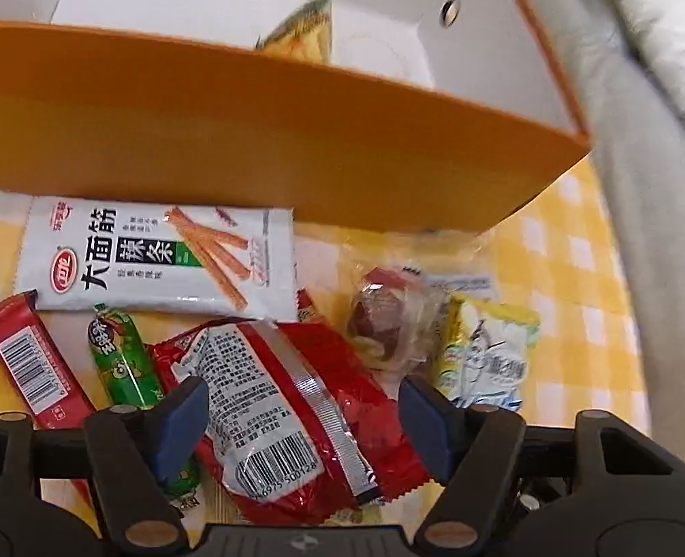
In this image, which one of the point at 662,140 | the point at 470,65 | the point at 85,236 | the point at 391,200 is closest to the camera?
the point at 85,236

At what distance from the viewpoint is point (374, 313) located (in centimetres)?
23.8

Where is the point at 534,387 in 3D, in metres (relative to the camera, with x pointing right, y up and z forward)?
(0.123, -0.069, 0.302)

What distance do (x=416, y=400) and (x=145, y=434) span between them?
6.9 cm

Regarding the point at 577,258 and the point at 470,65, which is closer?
the point at 470,65

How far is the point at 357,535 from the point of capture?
0.06m

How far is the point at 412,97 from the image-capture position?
0.19 m

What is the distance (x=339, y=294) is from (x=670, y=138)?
0.57 m

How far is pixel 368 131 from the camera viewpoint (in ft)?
0.68

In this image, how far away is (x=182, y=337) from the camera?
218 millimetres

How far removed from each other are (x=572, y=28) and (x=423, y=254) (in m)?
0.59

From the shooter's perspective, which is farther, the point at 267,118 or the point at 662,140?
the point at 662,140

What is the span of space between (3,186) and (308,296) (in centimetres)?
17.0

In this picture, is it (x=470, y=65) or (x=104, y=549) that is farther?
(x=470, y=65)

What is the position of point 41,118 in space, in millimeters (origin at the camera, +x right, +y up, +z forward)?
(-119, 64, 170)

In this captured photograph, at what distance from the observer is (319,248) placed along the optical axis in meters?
0.28

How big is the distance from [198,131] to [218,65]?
39 millimetres

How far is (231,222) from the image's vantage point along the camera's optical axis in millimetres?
248

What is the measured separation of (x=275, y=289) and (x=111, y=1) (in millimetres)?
233

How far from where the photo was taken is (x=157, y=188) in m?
0.23

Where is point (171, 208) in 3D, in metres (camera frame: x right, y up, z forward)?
(-0.083, 0.034, 0.238)

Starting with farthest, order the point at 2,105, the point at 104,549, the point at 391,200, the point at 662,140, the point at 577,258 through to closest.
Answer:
the point at 662,140 > the point at 577,258 > the point at 391,200 > the point at 2,105 > the point at 104,549

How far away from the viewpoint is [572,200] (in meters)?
0.40
